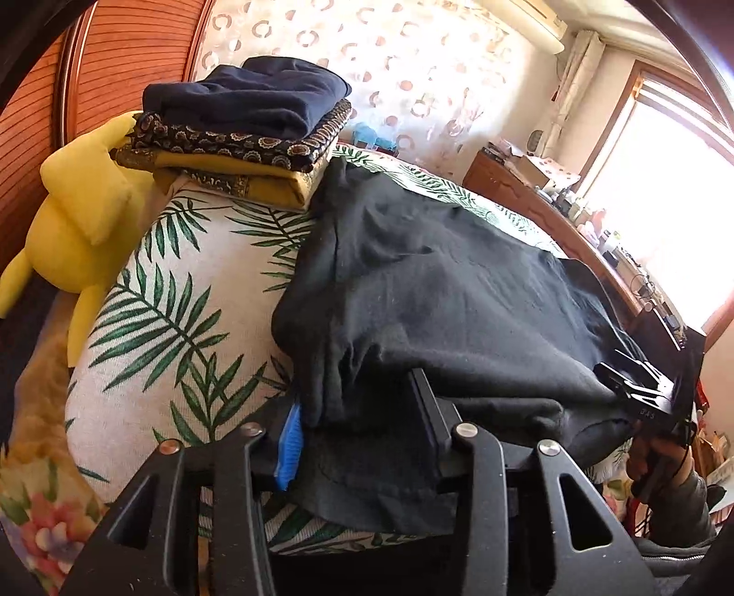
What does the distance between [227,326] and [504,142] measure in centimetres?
237.6

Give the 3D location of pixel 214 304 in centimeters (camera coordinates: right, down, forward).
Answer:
(-7.3, -0.2, 13.0)

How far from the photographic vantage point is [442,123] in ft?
5.667

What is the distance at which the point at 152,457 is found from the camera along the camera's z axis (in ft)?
0.184

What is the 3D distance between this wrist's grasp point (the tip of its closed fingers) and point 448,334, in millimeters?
52

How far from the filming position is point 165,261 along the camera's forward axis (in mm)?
134

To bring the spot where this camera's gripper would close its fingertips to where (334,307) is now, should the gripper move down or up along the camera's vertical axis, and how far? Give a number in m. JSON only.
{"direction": "up", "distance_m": 0.034}

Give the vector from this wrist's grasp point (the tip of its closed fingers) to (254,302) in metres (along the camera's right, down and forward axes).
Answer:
(-0.055, -0.037, 0.010)

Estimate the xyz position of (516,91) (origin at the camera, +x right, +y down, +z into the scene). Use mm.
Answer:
(1248, -1720, 1495)

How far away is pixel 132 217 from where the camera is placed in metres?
0.265

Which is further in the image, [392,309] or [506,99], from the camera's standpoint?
[506,99]

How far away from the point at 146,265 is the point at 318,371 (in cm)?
11.8

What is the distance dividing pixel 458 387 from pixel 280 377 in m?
0.081

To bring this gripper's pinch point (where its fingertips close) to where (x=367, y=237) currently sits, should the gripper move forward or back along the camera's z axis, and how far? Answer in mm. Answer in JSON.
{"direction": "forward", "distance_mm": 59}

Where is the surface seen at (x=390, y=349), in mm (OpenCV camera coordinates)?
(12, 17, 115)

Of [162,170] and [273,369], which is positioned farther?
[162,170]

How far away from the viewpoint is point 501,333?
6.48 inches

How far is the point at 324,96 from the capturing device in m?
0.201

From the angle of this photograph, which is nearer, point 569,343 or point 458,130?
point 569,343

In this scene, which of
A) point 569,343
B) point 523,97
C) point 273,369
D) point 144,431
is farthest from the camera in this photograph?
point 523,97

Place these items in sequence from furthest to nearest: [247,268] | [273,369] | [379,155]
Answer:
[379,155]
[247,268]
[273,369]

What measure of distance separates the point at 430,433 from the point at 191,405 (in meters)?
0.090

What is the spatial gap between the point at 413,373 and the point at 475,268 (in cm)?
15.1

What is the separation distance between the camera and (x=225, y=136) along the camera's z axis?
0.155 meters

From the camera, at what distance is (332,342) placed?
0.361ft

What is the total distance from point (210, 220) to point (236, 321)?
0.296ft

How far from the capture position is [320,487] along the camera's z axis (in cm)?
9.1
